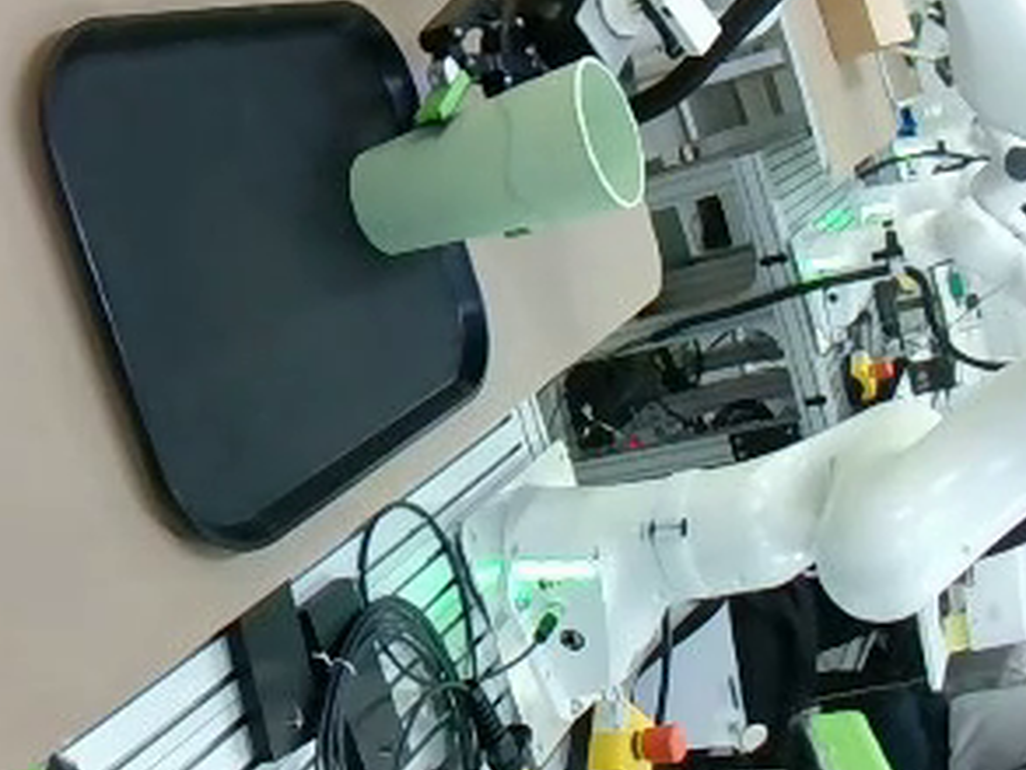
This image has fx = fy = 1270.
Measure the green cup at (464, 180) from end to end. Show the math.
True size ≈ 17.5 cm
Edge pixels: (357, 216), (636, 124)
Size in the image = √((636 - 357)² + (216 - 124)²) = 294 px
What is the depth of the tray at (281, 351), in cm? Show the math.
True size ≈ 26.6 cm
Edge pixels: (194, 11), (345, 484)
Size in the image = √((345 - 194)² + (484 - 11)²) = 497 px
Depth = focal length · true size / size in the image = 1270 · 26.6 / 497 = 68.0 cm
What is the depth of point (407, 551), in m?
1.007
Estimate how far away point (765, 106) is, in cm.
280.0
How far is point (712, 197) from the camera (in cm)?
259.9
